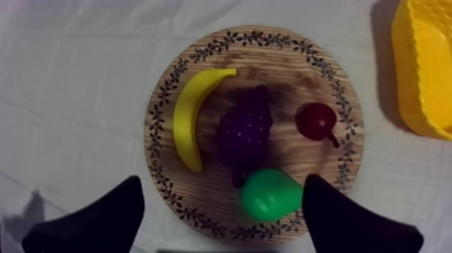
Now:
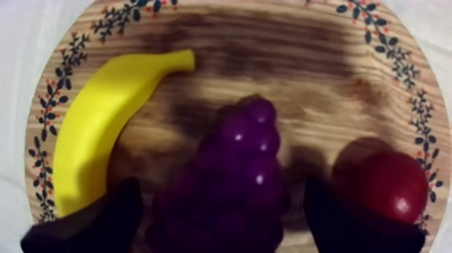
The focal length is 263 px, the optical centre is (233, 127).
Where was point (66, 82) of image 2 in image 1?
[176, 79]
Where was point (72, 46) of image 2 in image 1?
[179, 64]
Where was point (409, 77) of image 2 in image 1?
[330, 74]
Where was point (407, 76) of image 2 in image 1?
[328, 74]
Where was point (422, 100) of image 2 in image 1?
[337, 84]
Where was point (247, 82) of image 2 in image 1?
[257, 81]
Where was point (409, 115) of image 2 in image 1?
[331, 91]
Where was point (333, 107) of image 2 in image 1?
[294, 90]
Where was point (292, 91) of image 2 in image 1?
[276, 84]
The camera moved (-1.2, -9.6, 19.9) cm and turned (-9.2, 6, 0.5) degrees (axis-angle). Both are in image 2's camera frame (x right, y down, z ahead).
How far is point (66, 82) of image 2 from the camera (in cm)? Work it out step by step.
Match in image 1: (176, 79)
Lens distortion: too large to triangulate
Estimated depth ≈ 14.2 cm
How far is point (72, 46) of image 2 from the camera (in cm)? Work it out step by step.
Match in image 1: (179, 64)
Lens distortion: too large to triangulate
Estimated depth ≈ 13.9 cm
